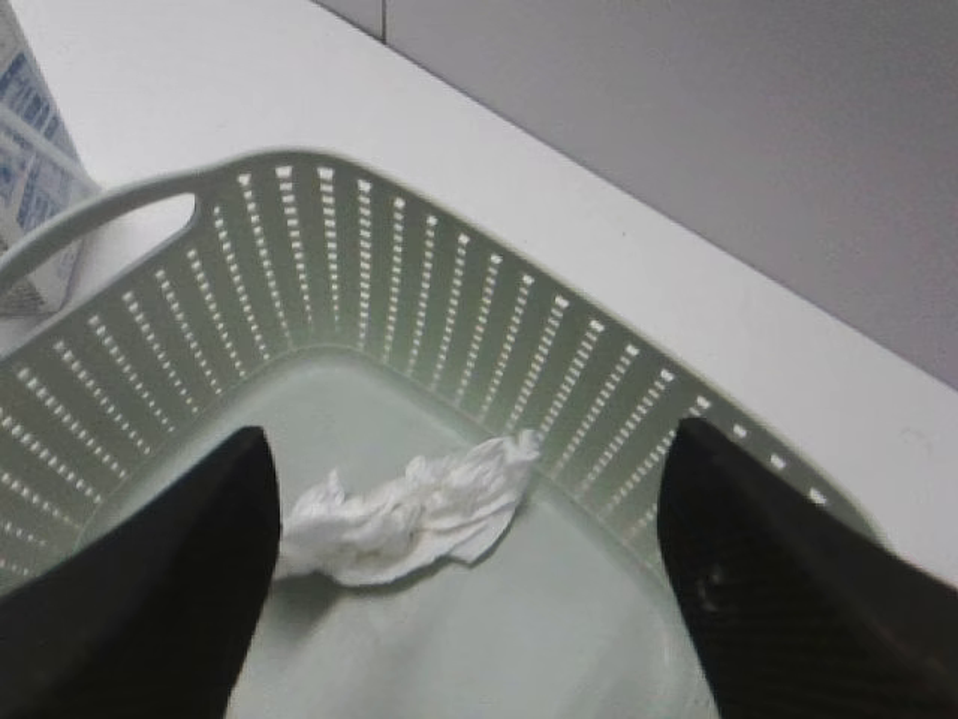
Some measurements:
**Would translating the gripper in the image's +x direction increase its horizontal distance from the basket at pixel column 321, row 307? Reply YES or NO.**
YES.

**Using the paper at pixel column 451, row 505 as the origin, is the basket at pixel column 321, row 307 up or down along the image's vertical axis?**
up

